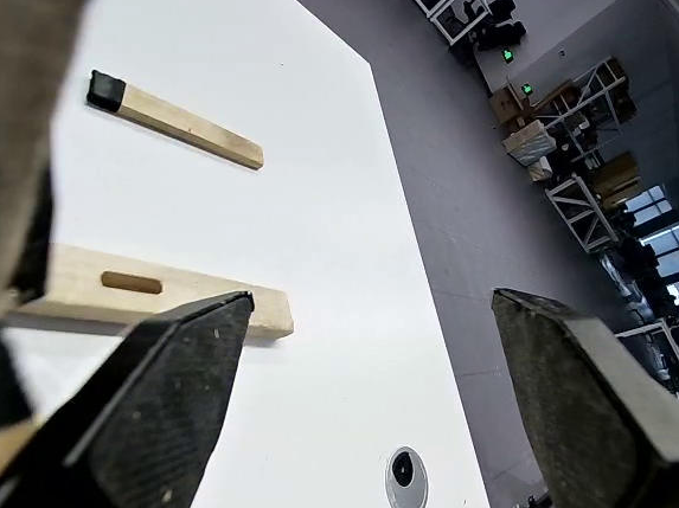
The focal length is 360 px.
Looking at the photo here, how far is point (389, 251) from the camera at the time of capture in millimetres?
465

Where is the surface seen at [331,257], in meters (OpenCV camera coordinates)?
(-0.008, 0.004, 0.383)

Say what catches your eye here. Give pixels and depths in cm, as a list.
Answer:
- slotted leg (148, 288): 22.1 cm
- short black-tipped crossbar (173, 123): 30.9 cm

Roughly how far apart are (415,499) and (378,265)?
0.244m

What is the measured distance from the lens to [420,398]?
36.9 centimetres

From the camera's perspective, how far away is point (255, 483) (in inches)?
8.81

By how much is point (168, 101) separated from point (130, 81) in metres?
0.030

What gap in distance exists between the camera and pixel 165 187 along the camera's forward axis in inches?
11.37

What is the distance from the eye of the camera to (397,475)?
30.3 cm

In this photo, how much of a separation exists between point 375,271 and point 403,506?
237 millimetres

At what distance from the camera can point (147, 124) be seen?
1.002 feet

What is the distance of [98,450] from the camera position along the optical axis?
0.051 metres

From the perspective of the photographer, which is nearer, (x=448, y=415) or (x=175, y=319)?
(x=175, y=319)

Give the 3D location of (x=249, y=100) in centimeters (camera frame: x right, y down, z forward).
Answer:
(-9.8, -16.7, 41.3)

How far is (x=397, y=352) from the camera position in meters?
0.380

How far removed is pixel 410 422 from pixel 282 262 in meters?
0.201

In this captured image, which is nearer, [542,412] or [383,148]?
[542,412]
